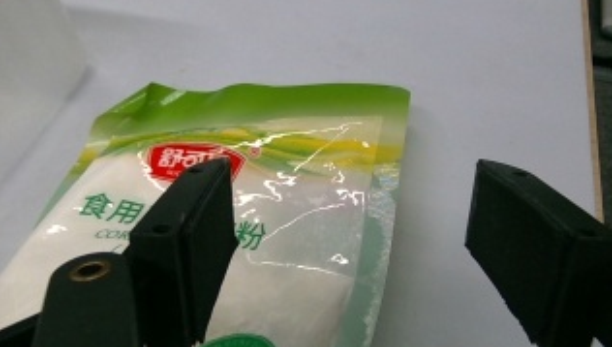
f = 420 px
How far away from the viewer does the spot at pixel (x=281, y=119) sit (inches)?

7.2 inches.

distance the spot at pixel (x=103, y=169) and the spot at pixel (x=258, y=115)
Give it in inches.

2.7 inches.

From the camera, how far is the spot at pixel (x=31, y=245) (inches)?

6.1 inches.

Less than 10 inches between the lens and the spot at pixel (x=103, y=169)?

Yes.

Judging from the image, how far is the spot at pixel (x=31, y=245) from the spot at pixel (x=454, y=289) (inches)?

6.2 inches.

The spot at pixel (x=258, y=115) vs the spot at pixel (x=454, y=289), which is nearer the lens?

The spot at pixel (x=454, y=289).

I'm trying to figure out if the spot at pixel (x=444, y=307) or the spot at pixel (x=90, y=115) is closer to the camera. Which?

The spot at pixel (x=444, y=307).

